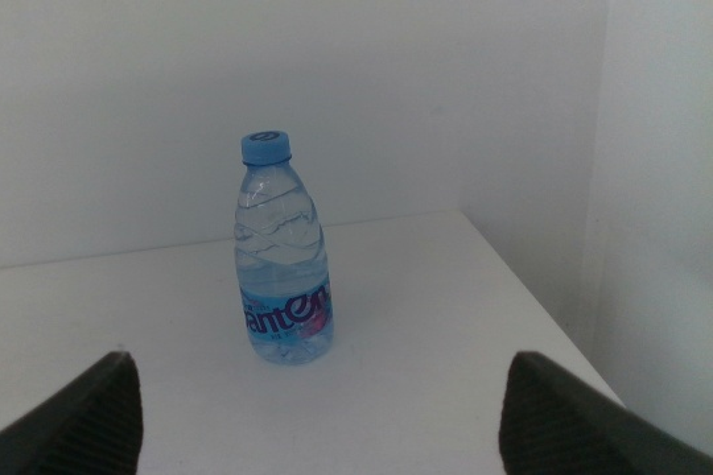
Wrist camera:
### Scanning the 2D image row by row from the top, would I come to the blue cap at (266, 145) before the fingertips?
Yes.

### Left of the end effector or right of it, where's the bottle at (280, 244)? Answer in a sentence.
To bring the tool in line with the bottle at (280, 244), nudge it left.

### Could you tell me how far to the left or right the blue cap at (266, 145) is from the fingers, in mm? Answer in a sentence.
The lateral shift required before the jaws line up with the blue cap at (266, 145) is 23mm left.

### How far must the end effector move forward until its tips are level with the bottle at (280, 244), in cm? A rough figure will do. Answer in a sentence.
Measured along the approach axis, the fingertips are short of the bottle at (280, 244) by 27cm.

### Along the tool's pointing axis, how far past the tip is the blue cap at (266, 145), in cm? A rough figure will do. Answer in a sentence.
Along where the gripper points, the separation between its tips and the blue cap at (266, 145) is 27cm.

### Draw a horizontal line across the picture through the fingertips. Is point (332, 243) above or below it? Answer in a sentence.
In the picture, point (332, 243) is above the fingertips.

